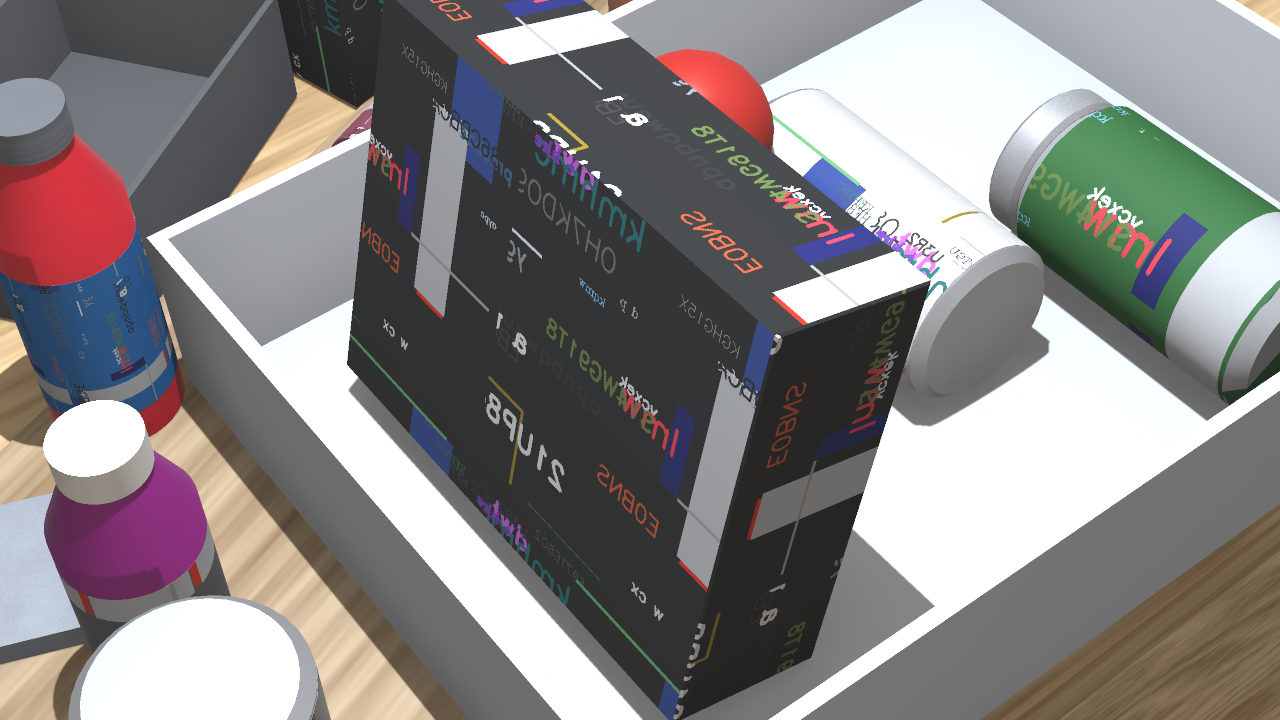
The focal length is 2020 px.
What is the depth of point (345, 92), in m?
0.88
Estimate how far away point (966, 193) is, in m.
0.83
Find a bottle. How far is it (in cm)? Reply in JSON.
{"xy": [123, 521], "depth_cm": 60.4}
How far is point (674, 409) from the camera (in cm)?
59.3
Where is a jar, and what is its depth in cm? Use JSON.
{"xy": [1148, 236], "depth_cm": 72.5}
